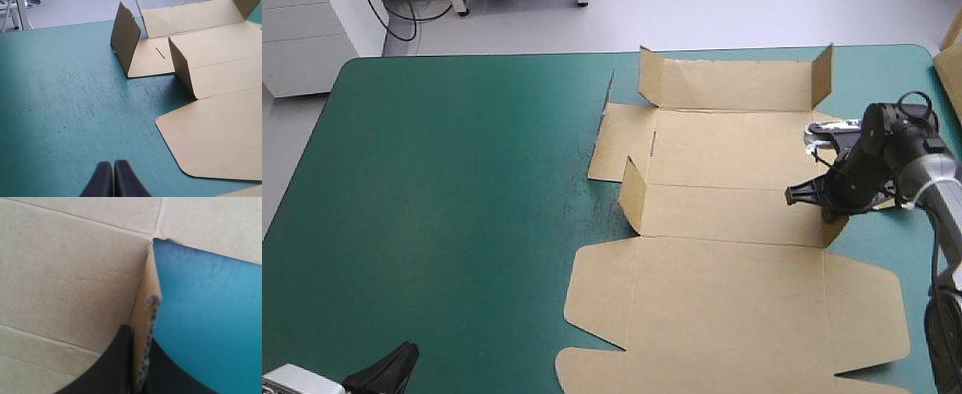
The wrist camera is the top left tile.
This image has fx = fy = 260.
How far ahead along the tool axis is the box at (x=227, y=125) from the TCP?
27.9 cm
Is the box at (x=227, y=125) located on the left relative to the gripper in this image?
nope
